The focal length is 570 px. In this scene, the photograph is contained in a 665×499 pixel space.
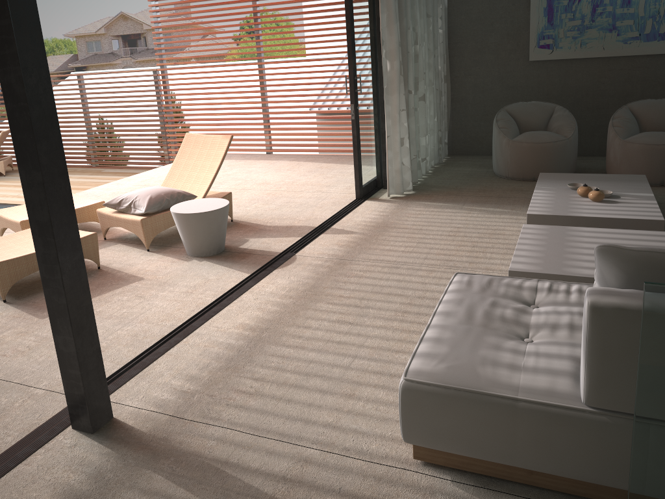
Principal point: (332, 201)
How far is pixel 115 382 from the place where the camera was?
2838 millimetres

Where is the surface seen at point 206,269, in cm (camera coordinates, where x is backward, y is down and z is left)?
(-435, 52, 95)

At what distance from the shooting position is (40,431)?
2496mm

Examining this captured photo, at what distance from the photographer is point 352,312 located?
3.42 metres

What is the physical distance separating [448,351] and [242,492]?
0.91 metres

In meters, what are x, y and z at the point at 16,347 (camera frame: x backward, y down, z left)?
(-3.31, 0.85, 1.82)

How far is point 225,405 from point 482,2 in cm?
637

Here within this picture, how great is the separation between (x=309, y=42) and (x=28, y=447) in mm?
7026

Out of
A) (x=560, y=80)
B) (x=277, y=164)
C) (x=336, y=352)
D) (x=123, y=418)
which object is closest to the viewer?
(x=123, y=418)

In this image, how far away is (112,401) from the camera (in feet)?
8.80

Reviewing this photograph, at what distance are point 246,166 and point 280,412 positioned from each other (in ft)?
19.9

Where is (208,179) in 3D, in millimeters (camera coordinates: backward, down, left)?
(-5357, -208, 1155)

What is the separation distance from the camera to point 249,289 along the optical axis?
3.87 m

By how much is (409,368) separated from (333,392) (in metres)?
0.66

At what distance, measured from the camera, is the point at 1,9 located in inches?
80.0

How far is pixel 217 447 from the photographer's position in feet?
7.60

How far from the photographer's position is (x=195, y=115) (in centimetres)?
961

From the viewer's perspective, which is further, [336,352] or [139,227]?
[139,227]

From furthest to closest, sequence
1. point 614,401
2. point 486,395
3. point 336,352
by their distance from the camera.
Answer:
point 336,352 > point 486,395 > point 614,401

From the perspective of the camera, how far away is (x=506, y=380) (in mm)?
1974

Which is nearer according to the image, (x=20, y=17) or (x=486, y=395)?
(x=486, y=395)

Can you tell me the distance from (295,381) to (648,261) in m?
1.66

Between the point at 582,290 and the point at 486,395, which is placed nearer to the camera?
the point at 486,395
